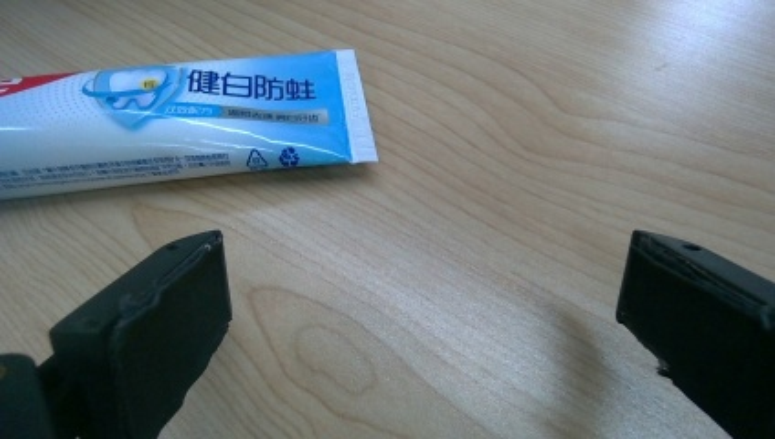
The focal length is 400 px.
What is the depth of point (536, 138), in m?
0.145
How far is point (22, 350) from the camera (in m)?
0.113
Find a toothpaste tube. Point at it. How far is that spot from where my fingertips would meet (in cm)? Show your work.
Where the fingertips would meet: pixel (418, 242), depth ≈ 11.2 cm
Toothpaste tube: pixel (183, 117), depth ≈ 12.5 cm
Ahead = object depth - fingertip depth = 12.5 - 11.2 = 1.3 cm
Right of the fingertips ≈ -7.3 cm
Down from the fingertips ≈ -3.9 cm
Distance = sqrt(ahead^2 + right^2 + down^2) = sqrt(1.3^2 + (-7.3)^2 + (-3.9)^2) = 8.4 cm
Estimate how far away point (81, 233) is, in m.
0.133
